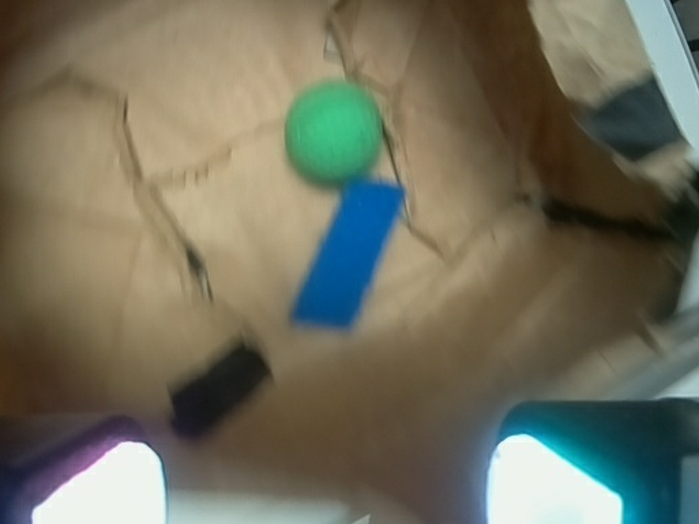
Say how far the blue sponge at 349,252 is from the green ball at 331,132. Roughly is fine. Answer: 5 cm
Tell me how far it is between the surface at 121,93 and the surface at 568,41. Roughly is fine. Answer: 17 cm
is the surface at 393,66 more distant from the lens than the green ball at 331,132
Return a boolean. Answer: true
Along the viewing direction, how far away is the blue sponge at 349,252? Roughly is fine. Answer: 20 cm
What is the distance between the camera and the surface at 395,320? Roughly is fine. Answer: 22 cm
what's the real distance the surface at 41,153 to the surface at 323,247
Roughly is fine. Answer: 13 cm
Measure the surface at 0,132 to the surface at 393,66, straight line. Roughly is fine. Answer: 18 cm
what's the gap in depth from the surface at 568,41 to the surface at 323,247
Roughly is fine. Answer: 8 cm
